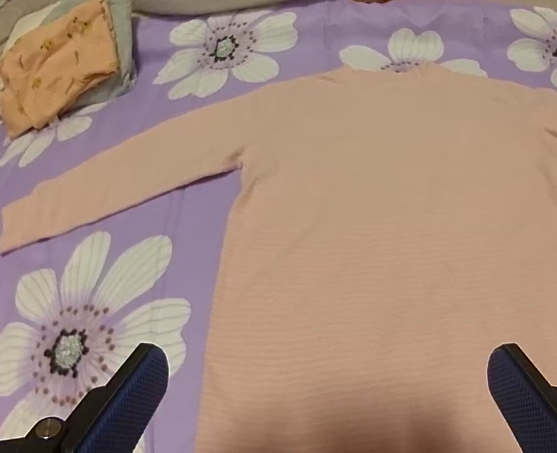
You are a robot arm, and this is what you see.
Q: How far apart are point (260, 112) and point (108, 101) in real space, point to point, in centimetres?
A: About 29.7 centimetres, straight-line.
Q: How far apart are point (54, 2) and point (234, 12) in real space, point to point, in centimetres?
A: About 80.9 centimetres, straight-line.
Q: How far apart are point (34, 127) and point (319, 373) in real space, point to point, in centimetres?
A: About 61.5 centimetres, straight-line.
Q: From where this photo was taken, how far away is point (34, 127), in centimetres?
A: It's roughly 55.5 centimetres from the lens.
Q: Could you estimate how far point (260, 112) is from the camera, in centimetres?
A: About 46.4 centimetres.
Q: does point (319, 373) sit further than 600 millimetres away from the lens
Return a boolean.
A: False
